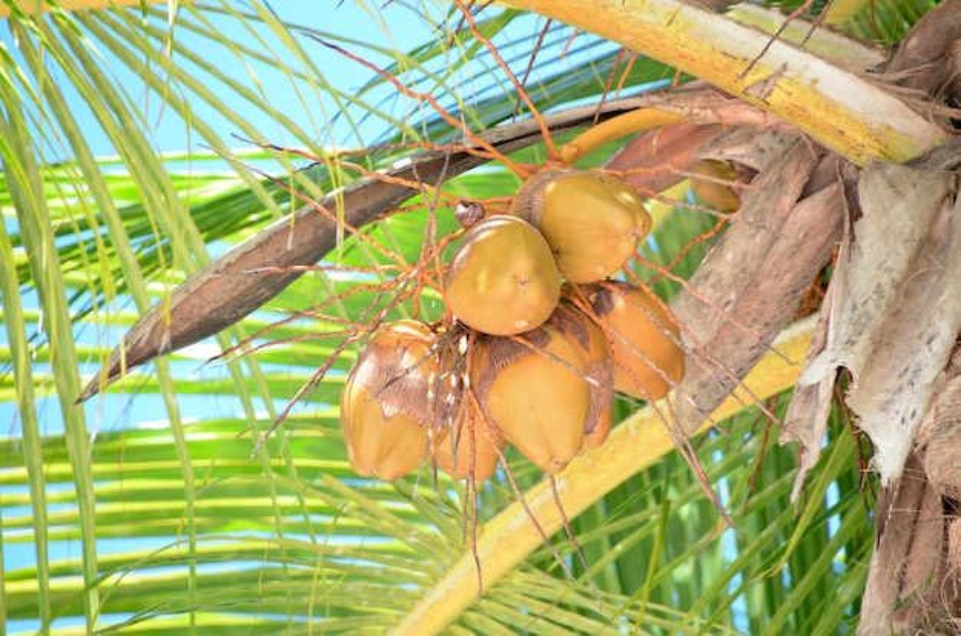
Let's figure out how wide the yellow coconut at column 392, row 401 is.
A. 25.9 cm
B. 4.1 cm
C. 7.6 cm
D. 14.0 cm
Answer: D
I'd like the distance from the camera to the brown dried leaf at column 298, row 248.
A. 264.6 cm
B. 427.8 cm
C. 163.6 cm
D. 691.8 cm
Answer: A
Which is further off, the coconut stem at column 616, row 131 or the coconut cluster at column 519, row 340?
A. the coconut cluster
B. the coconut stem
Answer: B
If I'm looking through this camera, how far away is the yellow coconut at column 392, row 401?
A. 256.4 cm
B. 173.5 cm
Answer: A
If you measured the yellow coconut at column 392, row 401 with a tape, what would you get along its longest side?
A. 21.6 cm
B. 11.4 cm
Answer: A
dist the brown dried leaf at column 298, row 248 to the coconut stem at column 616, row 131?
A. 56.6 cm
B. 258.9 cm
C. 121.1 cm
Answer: A
